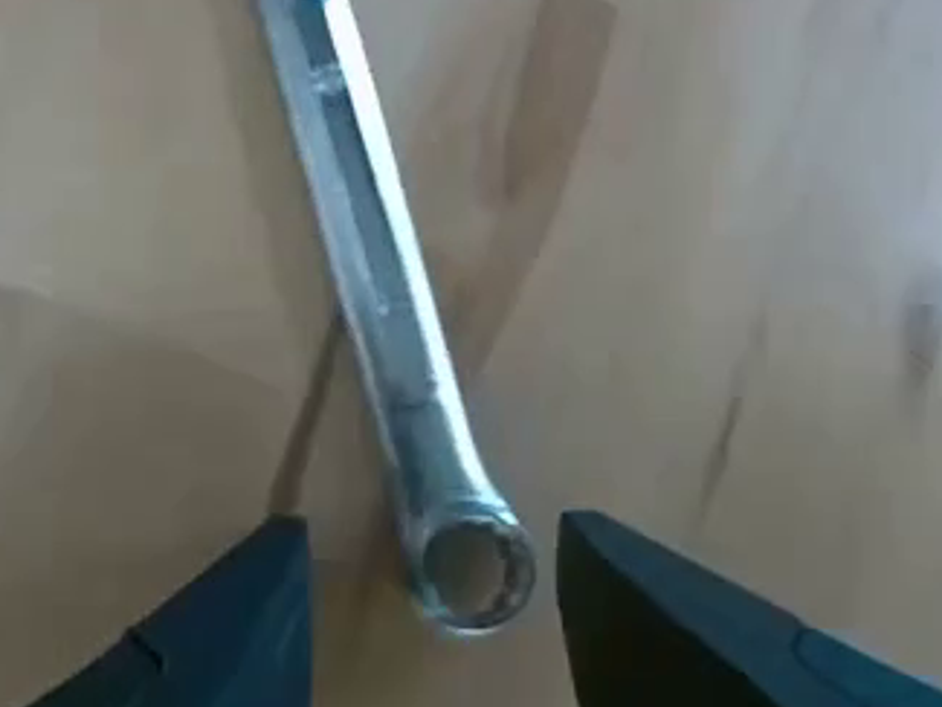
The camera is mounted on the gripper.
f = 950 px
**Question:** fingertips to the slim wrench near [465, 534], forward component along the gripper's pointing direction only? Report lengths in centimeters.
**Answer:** Approx. 0.6 centimetres.

